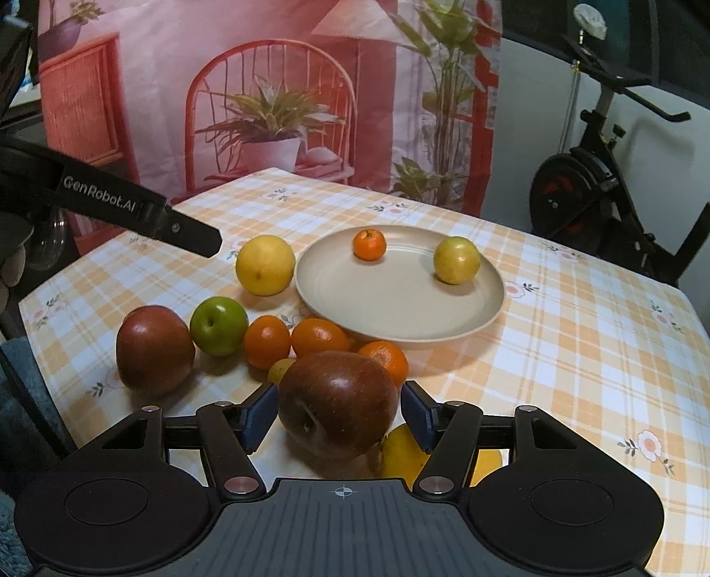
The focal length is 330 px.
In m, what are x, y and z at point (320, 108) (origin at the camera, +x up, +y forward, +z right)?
(0.478, 0.679, -0.046)

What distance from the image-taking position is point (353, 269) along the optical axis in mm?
340

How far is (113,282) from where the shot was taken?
0.335 m

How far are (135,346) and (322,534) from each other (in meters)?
0.189

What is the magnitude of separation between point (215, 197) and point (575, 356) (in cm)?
58.8

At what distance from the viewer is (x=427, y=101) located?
75.7cm

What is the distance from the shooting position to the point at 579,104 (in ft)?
3.452

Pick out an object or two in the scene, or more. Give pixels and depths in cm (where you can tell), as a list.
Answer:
- dark red apple (337,401): 12.8 cm
- mandarins (320,337): 22.6 cm
- beige plate (444,330)

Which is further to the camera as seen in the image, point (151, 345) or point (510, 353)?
point (510, 353)

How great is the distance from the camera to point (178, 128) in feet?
1.906

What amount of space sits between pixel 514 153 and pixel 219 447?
1.648 meters

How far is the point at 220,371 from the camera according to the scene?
0.238 m

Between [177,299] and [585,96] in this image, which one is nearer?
[177,299]

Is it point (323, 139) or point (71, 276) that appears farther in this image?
point (323, 139)

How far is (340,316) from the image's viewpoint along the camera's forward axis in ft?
0.922

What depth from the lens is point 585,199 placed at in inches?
37.58

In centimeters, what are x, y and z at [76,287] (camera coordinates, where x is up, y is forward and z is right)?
(3.0, 33.1, -34.6)

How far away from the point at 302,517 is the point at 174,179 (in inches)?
30.69
